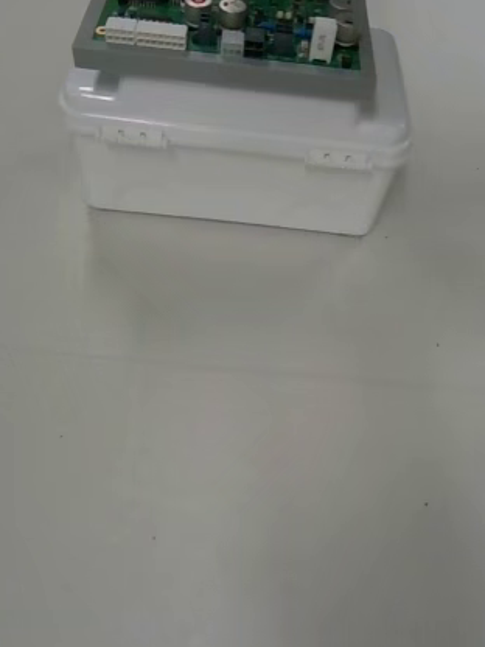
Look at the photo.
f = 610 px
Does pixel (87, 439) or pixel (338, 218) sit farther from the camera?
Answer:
Pixel (338, 218)
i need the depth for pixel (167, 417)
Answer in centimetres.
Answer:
40.1 centimeters
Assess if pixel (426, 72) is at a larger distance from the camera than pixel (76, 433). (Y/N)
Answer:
Y
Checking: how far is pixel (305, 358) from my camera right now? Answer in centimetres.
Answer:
43.7 centimeters
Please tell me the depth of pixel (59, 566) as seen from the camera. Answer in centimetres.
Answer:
34.2 centimeters
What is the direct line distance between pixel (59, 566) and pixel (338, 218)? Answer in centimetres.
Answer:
31.1 centimeters
